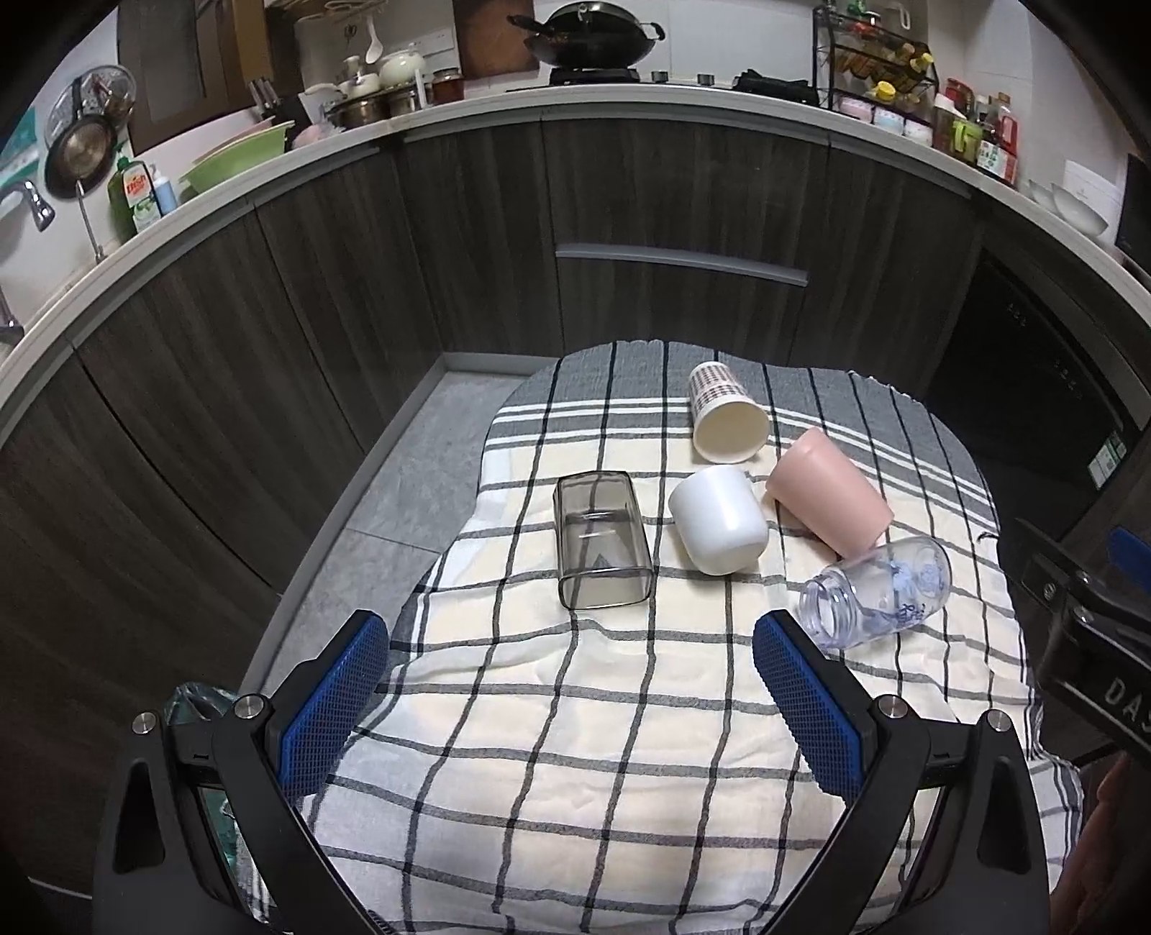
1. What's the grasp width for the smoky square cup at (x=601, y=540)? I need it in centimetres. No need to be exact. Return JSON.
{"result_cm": 7}
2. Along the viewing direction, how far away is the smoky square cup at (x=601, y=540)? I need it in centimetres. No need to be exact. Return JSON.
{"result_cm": 36}
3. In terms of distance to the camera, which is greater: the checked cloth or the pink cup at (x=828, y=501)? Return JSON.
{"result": "pink cup"}
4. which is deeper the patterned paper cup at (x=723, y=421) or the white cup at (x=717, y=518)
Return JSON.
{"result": "patterned paper cup"}
